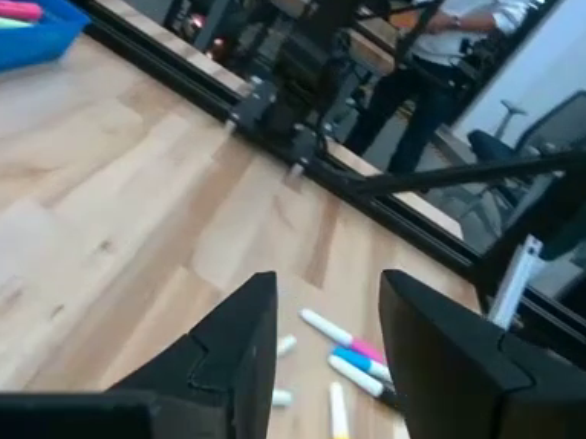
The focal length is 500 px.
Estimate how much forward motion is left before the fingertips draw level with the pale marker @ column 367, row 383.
About 25.5 cm.
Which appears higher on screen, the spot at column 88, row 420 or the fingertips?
The fingertips.
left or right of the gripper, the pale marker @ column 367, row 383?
Right.
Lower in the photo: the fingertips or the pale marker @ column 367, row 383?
The pale marker @ column 367, row 383.
